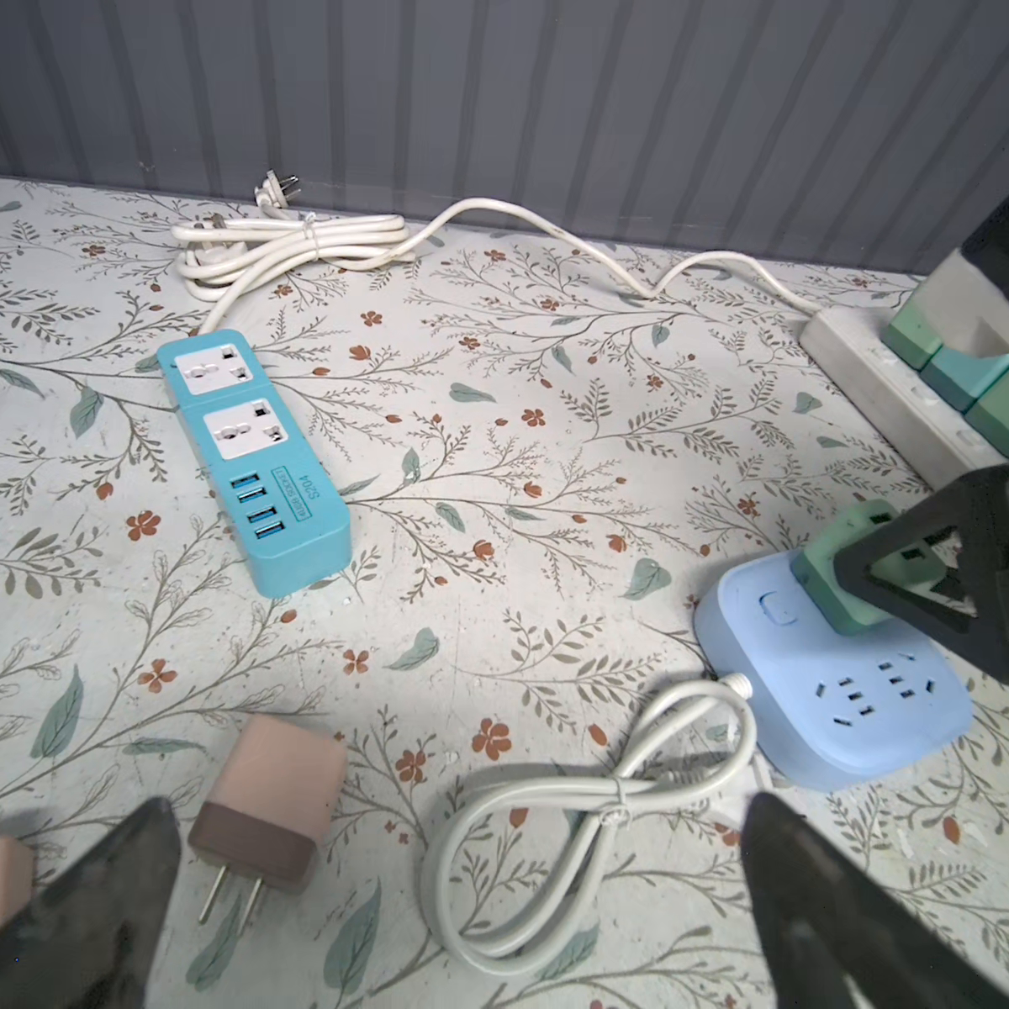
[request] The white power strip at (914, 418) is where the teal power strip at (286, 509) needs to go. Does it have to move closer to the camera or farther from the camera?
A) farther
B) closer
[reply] A) farther
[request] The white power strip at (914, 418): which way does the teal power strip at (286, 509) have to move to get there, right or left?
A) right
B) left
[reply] A) right
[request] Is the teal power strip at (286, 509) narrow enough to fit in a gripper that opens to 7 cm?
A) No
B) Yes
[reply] B) Yes
